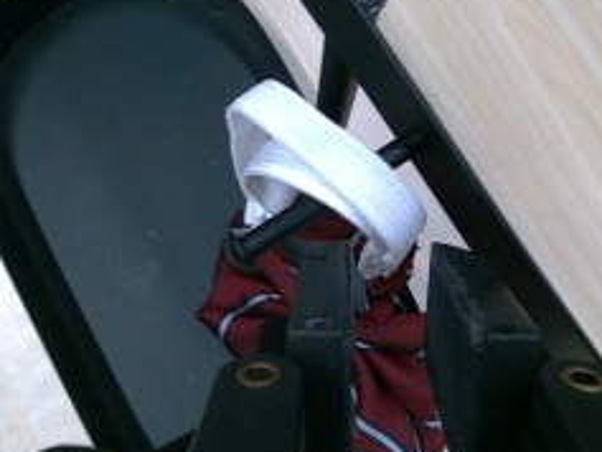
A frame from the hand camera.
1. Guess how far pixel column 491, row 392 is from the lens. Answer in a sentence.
Pixel column 491, row 392 lies at roughly 2.8 inches from the camera.
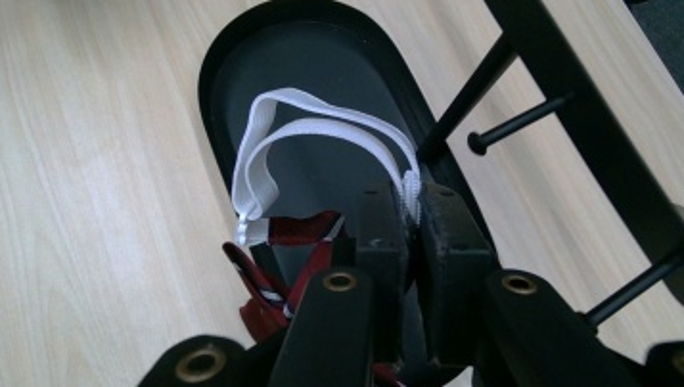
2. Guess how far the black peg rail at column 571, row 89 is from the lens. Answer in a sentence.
The black peg rail at column 571, row 89 lies at roughly 5.5 inches from the camera.
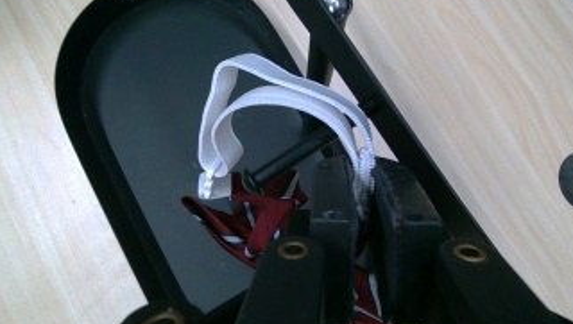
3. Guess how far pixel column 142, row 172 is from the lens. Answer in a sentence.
Pixel column 142, row 172 lies at roughly 11.4 inches from the camera.
